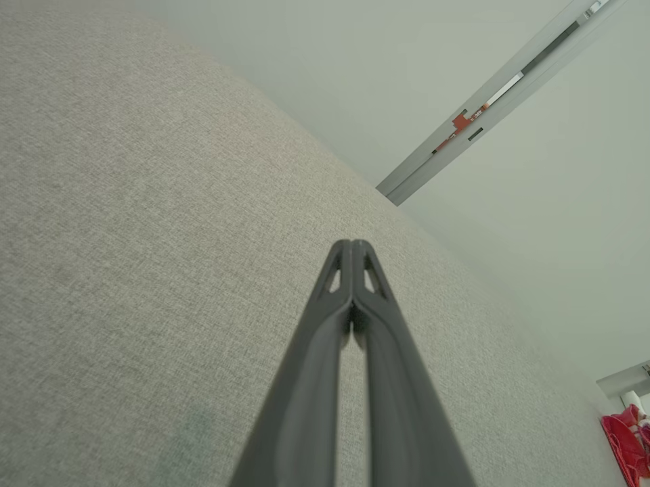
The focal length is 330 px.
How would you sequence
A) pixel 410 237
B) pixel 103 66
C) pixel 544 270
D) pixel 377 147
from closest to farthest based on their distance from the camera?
pixel 103 66
pixel 410 237
pixel 377 147
pixel 544 270

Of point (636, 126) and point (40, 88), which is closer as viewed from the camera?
point (40, 88)

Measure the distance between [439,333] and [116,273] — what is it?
0.891 feet

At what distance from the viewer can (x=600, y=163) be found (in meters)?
0.658

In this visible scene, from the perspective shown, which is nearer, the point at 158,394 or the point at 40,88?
the point at 158,394

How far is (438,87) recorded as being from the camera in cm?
63.3

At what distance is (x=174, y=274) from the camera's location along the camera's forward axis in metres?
0.190

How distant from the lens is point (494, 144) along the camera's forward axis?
677 millimetres

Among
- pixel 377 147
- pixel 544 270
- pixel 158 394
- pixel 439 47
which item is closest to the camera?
pixel 158 394

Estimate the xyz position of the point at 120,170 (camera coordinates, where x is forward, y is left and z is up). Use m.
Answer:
(0.210, 0.127, 0.046)

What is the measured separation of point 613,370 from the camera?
1.008 m

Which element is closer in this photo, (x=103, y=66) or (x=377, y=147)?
(x=103, y=66)

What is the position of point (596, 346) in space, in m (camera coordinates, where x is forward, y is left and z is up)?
(0.962, -0.840, -0.321)

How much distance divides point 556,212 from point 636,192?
167mm

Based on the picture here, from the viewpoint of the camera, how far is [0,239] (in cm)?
15.1

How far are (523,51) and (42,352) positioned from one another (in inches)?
30.05

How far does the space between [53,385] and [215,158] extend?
0.185 meters

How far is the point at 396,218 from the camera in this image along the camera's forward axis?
0.426m

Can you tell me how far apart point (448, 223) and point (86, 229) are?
76.9 cm

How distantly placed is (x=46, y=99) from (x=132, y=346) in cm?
17.3

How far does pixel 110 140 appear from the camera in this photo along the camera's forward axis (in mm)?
219

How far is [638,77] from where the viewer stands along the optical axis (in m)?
0.555

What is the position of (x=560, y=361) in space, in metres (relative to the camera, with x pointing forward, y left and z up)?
(0.520, -0.388, -0.195)
